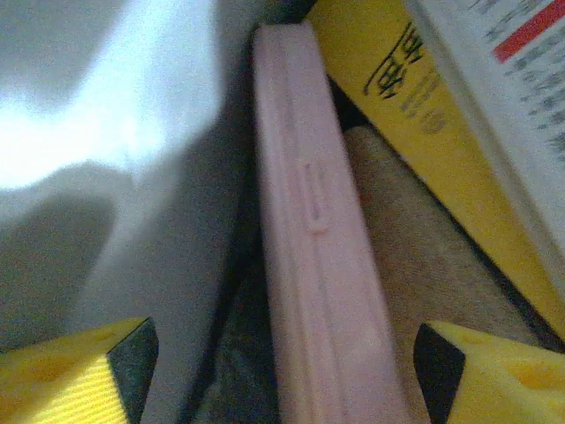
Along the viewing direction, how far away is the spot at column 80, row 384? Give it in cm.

about 6.5 cm

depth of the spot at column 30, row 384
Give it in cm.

about 6.0 cm

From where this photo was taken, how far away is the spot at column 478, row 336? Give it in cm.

about 8.0 cm

